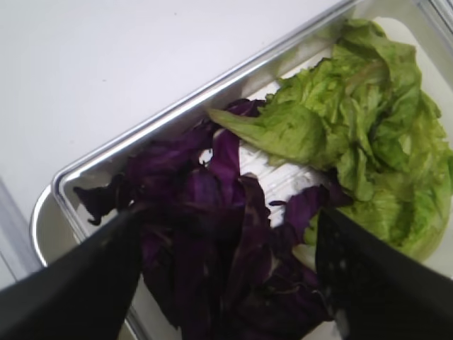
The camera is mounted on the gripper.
### Sideways distance, fingertips to the purple cabbage located at (212,234)?
0.3 inches left

### By how much should the gripper move forward to bring its tips level with the purple cabbage located at (212,234)?
1.3 inches

### gripper cam: up or down to line up with the purple cabbage located at (212,234)?
down

